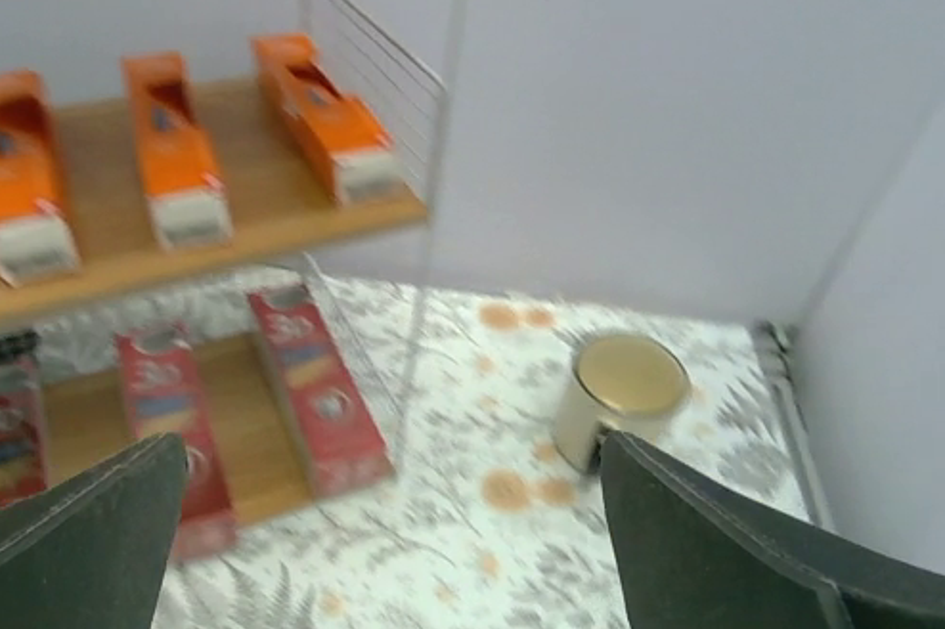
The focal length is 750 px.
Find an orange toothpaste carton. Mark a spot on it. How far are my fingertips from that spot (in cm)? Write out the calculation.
Where the fingertips would meet: at (389, 451), depth ≈ 14.9 cm
Orange toothpaste carton: at (180, 174), depth ≈ 35.8 cm
Ahead = object depth − fingertip depth = 35.8 − 14.9 = 20.9 cm
Right of the fingertips ≈ -10.2 cm
Down from the fingertips ≈ -10.5 cm
Straight-line distance = √(ahead² + right² + down²) = √(20.9² + (-10.2)² + (-10.5)²) = 25.5 cm
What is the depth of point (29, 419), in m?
0.54
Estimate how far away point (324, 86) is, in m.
0.45
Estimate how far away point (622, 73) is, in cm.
60.9
